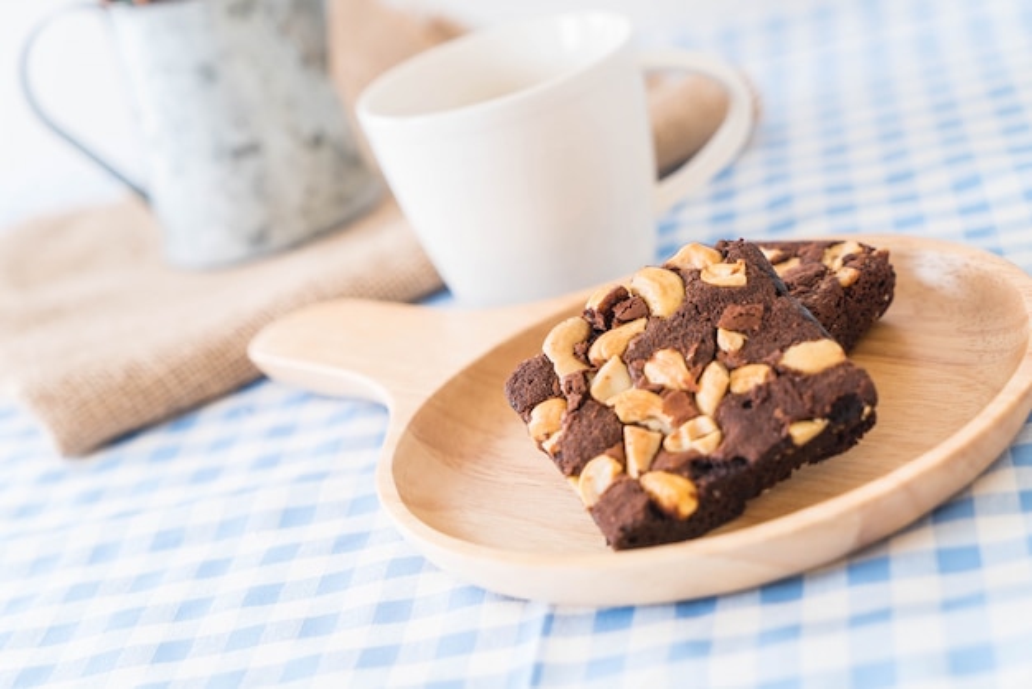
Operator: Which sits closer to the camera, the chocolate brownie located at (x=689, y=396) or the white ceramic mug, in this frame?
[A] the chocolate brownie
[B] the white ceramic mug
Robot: [A] the chocolate brownie
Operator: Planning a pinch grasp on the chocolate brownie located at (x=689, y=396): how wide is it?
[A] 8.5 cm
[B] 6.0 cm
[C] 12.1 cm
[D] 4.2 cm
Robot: [B] 6.0 cm
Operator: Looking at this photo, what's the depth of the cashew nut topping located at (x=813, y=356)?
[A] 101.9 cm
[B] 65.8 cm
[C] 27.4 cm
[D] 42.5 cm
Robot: [D] 42.5 cm
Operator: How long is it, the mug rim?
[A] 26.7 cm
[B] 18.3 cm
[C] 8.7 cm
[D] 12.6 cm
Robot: [C] 8.7 cm
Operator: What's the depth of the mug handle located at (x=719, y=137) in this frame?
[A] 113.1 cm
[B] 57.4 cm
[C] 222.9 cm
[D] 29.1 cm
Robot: [B] 57.4 cm
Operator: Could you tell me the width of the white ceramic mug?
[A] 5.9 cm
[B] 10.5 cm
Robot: [B] 10.5 cm
